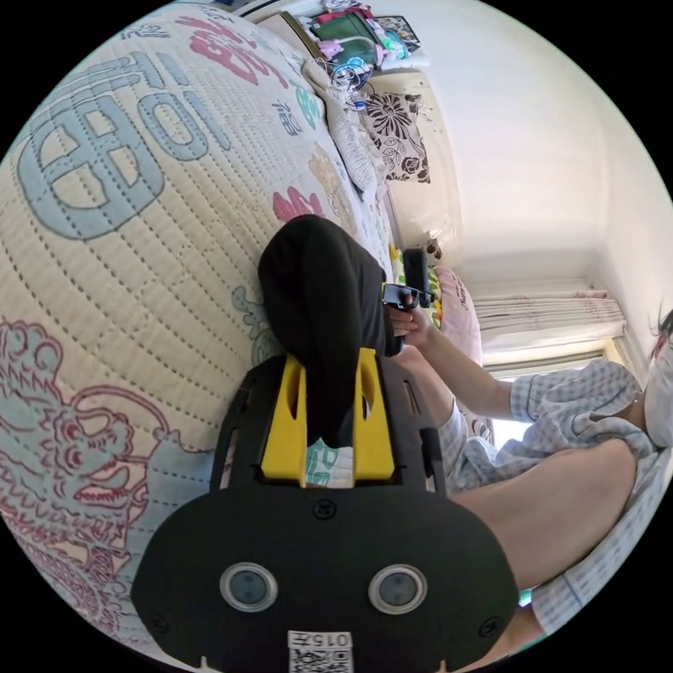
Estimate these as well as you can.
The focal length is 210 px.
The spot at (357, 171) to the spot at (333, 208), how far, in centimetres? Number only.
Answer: 31.7
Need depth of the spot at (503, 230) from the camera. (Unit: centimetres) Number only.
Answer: 146.7
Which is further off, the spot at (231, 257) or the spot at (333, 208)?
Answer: spot at (333, 208)
